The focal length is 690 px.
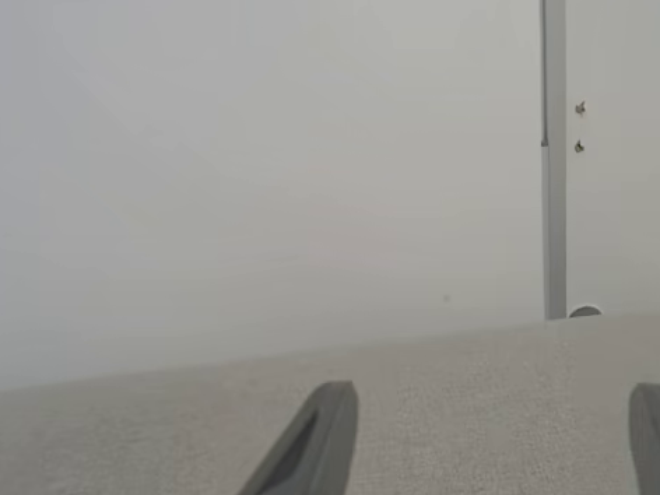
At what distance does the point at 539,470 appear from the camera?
1.079 ft

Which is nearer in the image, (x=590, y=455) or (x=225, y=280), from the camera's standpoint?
(x=590, y=455)

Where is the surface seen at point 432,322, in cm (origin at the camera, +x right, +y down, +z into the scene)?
(10.0, 7.4, 67.8)

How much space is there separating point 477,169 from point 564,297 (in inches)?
6.65

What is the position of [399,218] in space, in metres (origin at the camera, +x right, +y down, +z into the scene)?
(0.064, -0.026, 0.645)

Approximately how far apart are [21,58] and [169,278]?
0.677ft

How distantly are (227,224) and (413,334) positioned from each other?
202 mm

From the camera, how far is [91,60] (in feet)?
1.959

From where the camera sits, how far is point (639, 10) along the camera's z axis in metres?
0.591

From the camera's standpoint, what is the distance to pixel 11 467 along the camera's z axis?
0.403 m

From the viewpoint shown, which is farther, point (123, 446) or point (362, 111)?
point (362, 111)

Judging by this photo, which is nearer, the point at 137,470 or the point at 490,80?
the point at 137,470

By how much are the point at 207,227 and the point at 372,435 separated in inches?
12.54

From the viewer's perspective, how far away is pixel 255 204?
638 millimetres

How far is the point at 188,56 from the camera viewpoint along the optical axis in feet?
1.957

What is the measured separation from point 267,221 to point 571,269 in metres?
0.300

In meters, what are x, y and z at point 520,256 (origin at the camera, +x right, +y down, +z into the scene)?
(0.184, 0.009, 0.657)

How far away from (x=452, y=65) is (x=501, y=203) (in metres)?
0.134

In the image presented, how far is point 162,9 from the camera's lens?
1.919ft

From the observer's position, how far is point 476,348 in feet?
1.506

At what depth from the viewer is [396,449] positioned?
361mm
